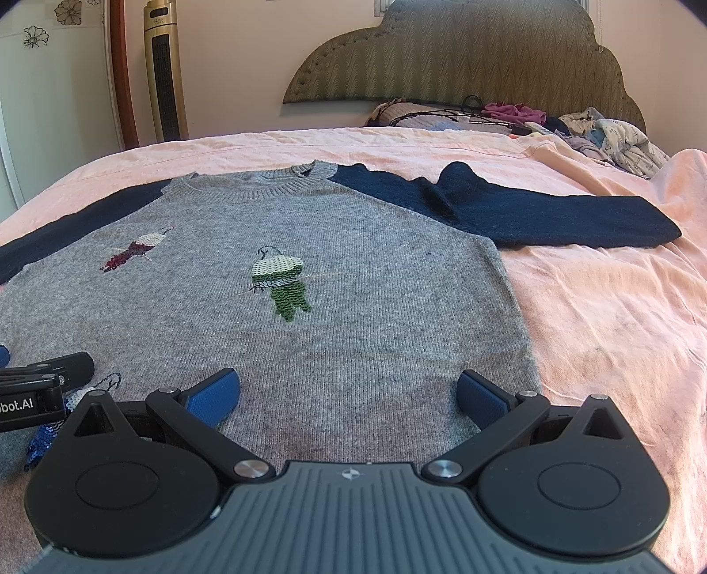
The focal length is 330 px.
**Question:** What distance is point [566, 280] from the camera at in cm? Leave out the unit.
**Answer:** 19

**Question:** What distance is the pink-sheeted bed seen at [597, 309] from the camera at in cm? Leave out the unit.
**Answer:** 17

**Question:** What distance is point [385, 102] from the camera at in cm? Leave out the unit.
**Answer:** 120

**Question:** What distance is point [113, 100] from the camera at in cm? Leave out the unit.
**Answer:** 98

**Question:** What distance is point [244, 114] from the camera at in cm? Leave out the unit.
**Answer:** 119

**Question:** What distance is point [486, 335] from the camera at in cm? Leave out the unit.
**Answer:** 16

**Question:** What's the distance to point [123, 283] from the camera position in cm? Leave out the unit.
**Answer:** 20

